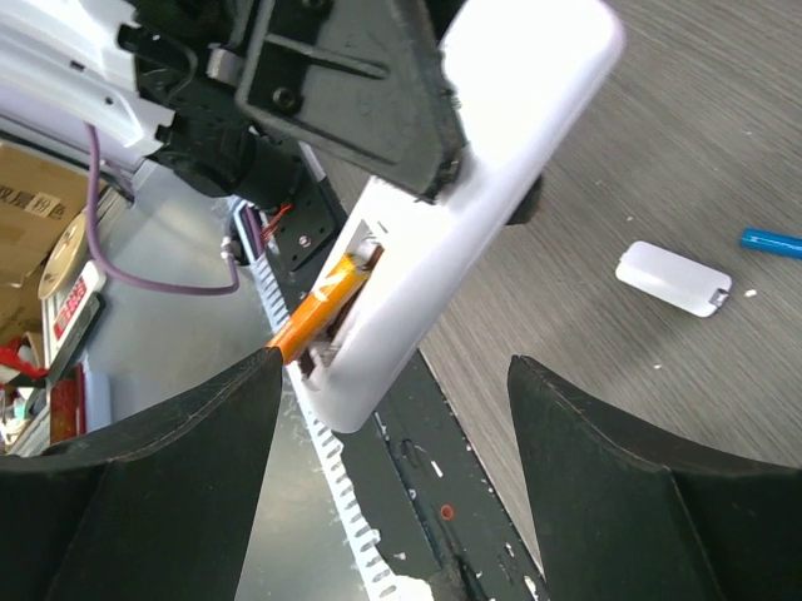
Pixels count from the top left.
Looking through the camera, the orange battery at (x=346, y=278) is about 145 mm away.
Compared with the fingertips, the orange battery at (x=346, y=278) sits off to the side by 14 mm to the left.
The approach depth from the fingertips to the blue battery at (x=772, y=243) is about 104 mm.
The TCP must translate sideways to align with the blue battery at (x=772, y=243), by 195 mm to the right.
